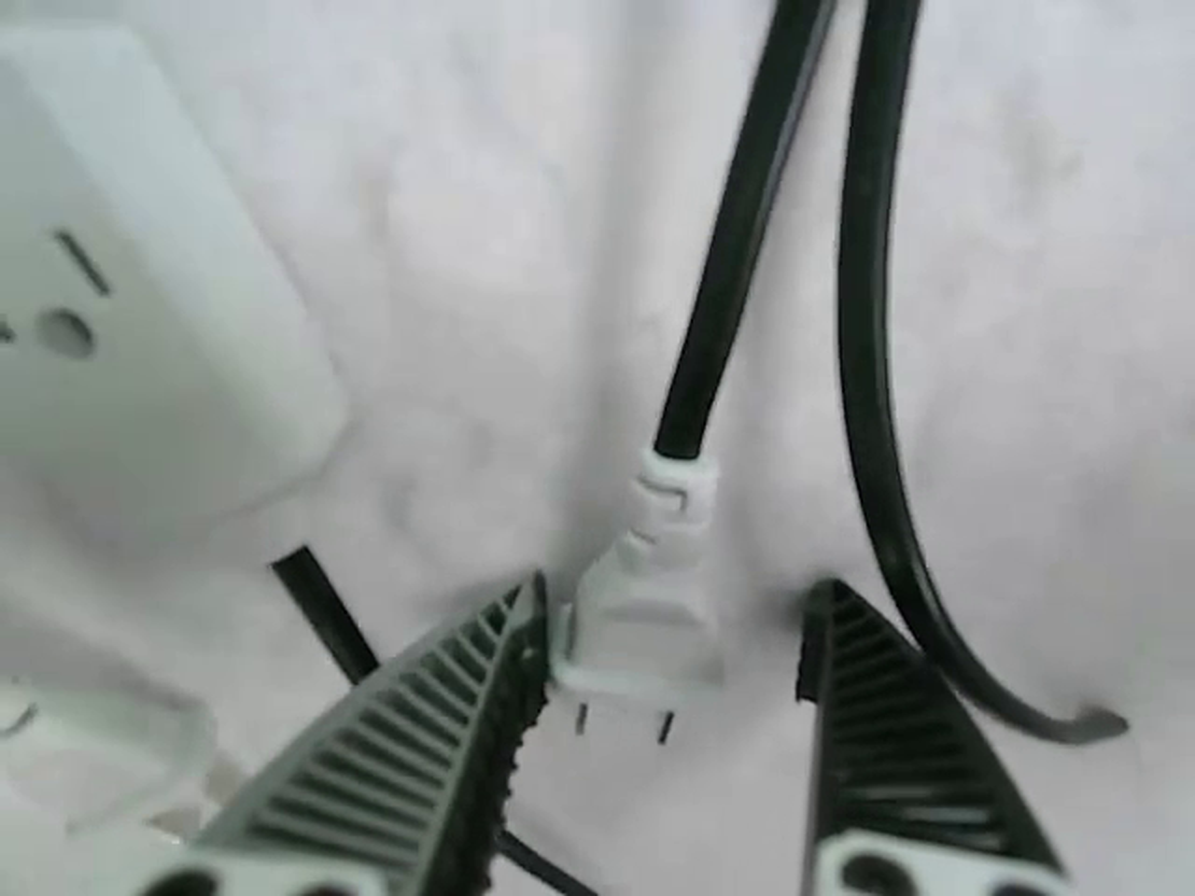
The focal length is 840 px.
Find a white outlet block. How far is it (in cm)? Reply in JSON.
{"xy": [172, 392], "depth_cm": 10.9}
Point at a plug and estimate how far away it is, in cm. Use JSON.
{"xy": [637, 643], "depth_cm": 11.5}
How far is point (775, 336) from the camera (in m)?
0.109
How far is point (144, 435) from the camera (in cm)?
11.2
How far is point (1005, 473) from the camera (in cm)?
11.6
